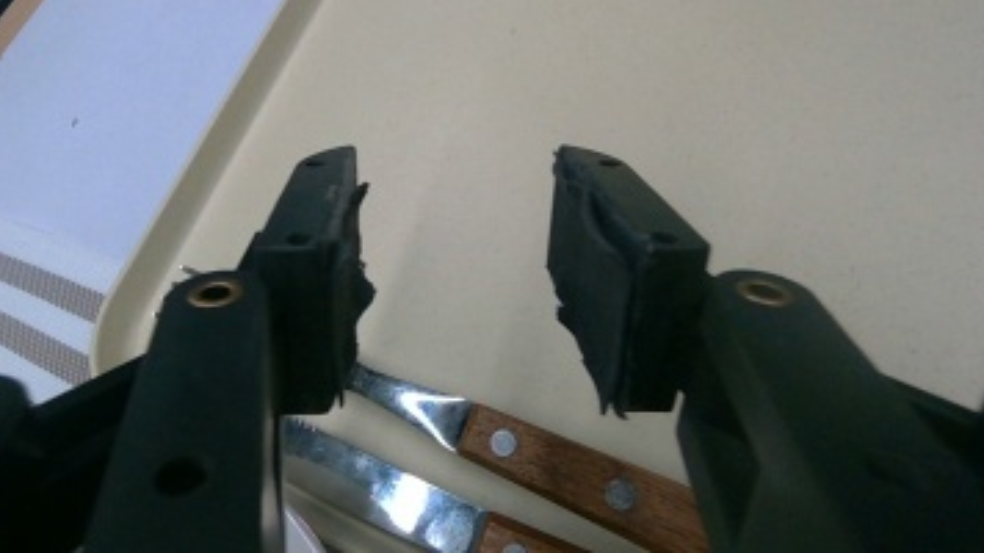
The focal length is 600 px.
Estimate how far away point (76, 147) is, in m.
0.29
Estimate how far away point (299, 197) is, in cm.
9.6
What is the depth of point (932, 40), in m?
0.15
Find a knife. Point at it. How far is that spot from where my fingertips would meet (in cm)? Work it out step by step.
Where the fingertips would meet: pixel (444, 195), depth ≈ 10.8 cm
Knife: pixel (623, 496), depth ≈ 12.4 cm
Ahead = object depth - fingertip depth = 12.4 - 10.8 = 1.6 cm
Right of the fingertips ≈ 3.8 cm
Down from the fingertips ≈ 6.2 cm
Straight-line distance = √(ahead² + right² + down²) = √(1.6² + 3.8² + 6.2²) = 7.4 cm
